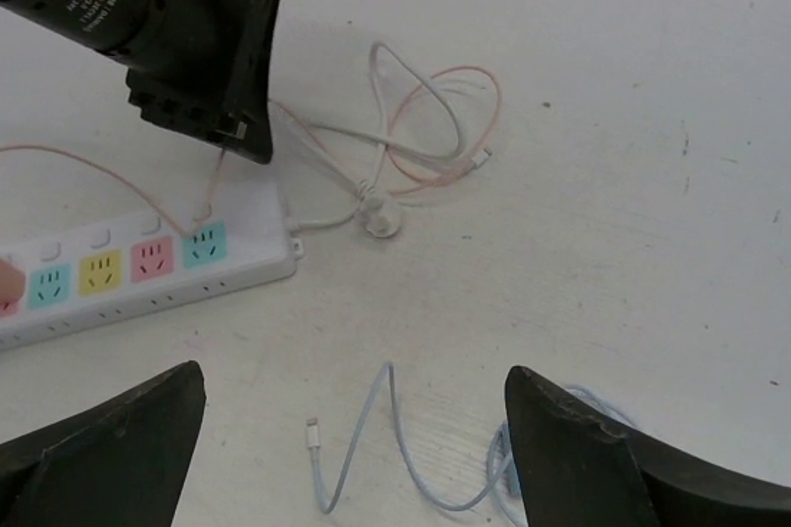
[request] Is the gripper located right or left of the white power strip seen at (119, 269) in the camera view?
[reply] Right.
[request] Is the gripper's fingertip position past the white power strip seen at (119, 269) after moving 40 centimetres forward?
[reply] Yes.
